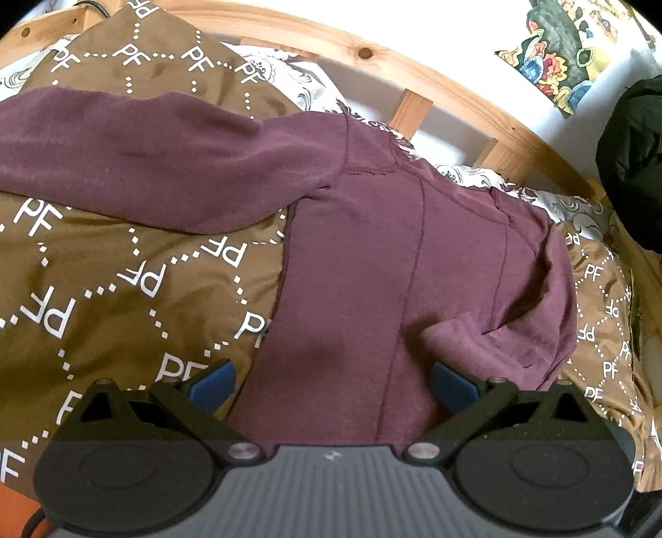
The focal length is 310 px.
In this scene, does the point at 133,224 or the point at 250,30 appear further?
the point at 250,30

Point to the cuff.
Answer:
(451, 339)

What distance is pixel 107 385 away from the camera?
7.6 cm

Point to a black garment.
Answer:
[637,166]

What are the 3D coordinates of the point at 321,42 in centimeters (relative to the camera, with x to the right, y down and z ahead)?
(-2.0, -35.3, 33.7)

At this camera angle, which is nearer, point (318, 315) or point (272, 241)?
point (318, 315)

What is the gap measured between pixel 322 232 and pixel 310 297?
64 mm

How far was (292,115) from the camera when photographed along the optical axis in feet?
1.050

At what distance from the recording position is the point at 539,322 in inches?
12.58

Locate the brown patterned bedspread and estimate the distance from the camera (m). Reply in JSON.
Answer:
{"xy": [104, 290], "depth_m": 0.163}

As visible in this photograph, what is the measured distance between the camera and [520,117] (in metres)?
0.456

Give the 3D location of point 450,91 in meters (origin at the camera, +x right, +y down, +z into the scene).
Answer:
(0.181, -0.308, 0.387)

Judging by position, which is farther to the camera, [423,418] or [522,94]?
[522,94]

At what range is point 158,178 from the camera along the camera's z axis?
0.620 ft

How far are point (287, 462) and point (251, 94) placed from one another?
367 mm

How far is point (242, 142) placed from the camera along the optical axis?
23.8 cm

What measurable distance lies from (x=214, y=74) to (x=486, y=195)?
0.419 metres

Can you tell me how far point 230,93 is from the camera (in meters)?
0.279

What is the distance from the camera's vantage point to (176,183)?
0.654ft

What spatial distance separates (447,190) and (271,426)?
0.347m
